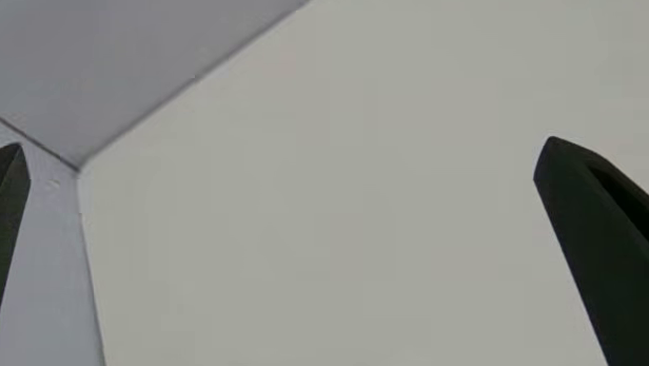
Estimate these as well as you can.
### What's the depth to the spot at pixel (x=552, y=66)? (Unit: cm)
52.1 cm from the camera.

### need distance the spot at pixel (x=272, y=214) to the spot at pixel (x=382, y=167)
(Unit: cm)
Close to 10.1 cm.

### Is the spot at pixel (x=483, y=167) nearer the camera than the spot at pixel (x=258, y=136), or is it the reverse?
That's the spot at pixel (x=483, y=167).

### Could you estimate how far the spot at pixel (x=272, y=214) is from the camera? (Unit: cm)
The spot at pixel (x=272, y=214) sits about 57.3 cm away.

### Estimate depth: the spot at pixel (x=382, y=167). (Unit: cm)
I'd estimate 54.6 cm.

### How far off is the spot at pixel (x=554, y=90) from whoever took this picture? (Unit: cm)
Its depth is about 51.1 cm.

